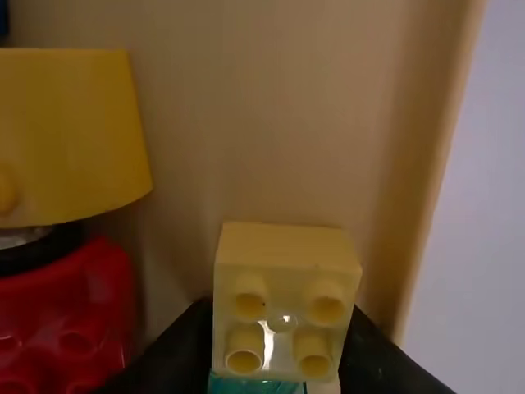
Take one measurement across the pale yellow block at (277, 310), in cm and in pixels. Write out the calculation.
True size ≈ 3.2 cm
Endpoints: (213, 307), (351, 315)
Apparent size = sqrt((351 - 213)^2 + (315 - 307)^2) = 138 px
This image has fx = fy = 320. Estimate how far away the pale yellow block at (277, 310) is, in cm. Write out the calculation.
Depth = focal length * true size / apparent size = 320 * 3.2 / 138 = 7.4 cm
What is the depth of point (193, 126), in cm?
7.5
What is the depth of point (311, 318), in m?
0.073
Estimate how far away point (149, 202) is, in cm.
8.2
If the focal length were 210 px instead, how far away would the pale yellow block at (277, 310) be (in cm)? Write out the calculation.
Depth = focal length * true size / apparent size = 210 * 3.2 / 138 = 4.9 cm
